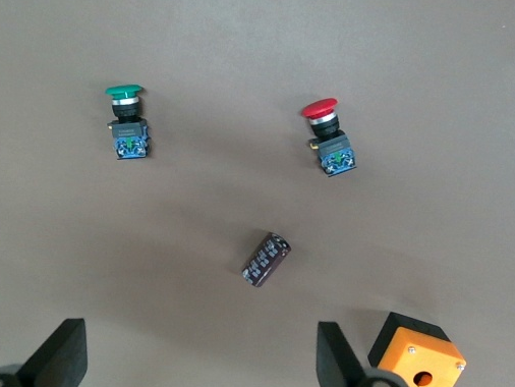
1. To move the view from the red button at (321,109) over to the green-capped button at (121,92), should the camera pan left or right?
A) right
B) left
B
2. After rotating the image 360 degrees, does the green-capped button at (121,92) appear to the left of the red button at (321,109)?
A) yes
B) no
A
